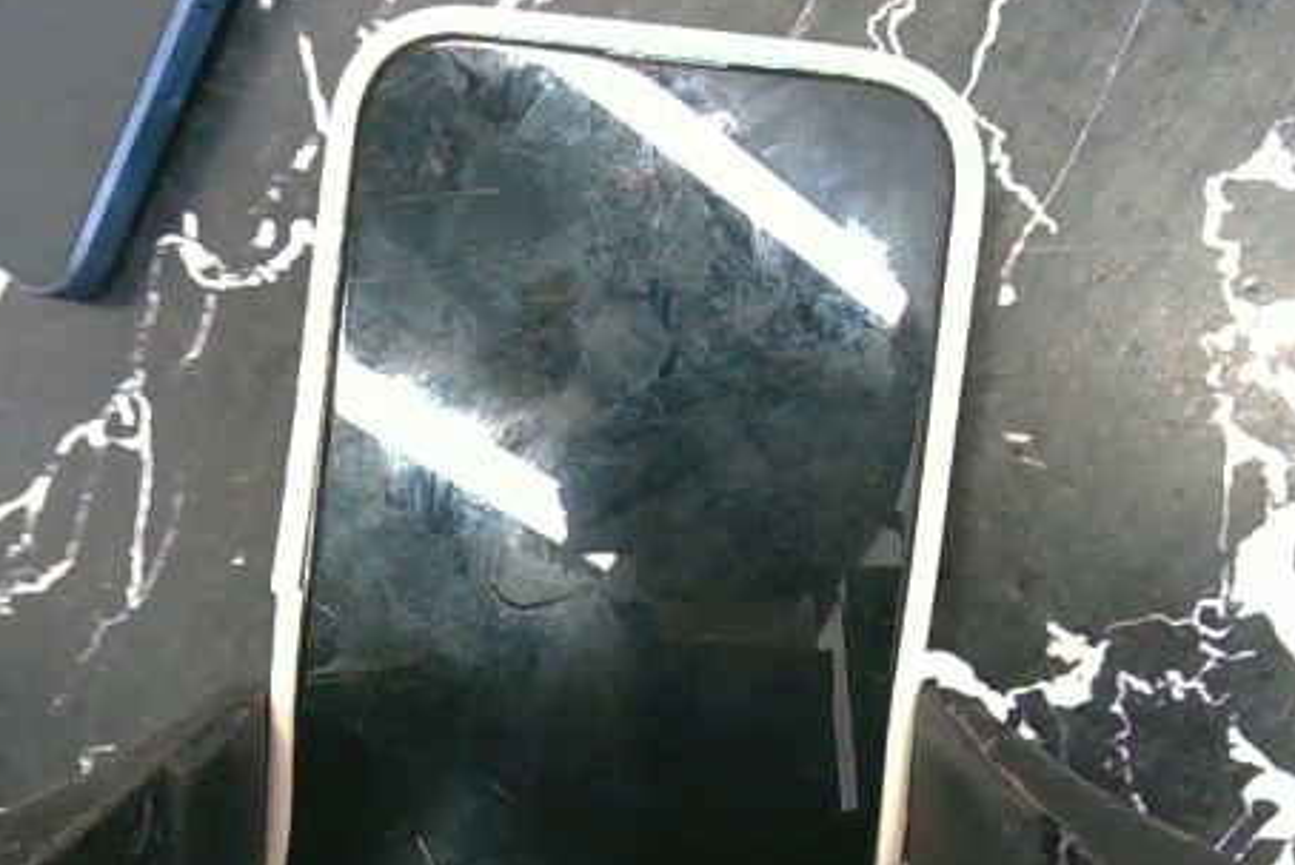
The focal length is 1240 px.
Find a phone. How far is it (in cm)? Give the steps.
Position in the image: (646, 258)
Endpoints: (278, 610), (913, 687)
Span in the image = √((913 − 278)² + (687 − 610)²) = 640 px
Actual span ≈ 7.3 cm
Depth = focal length × actual span / span in the image = 1240 × 7.3 / 640 = 14.1 cm
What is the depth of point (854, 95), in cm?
13.8
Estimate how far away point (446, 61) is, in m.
0.141
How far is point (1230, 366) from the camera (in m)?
0.142
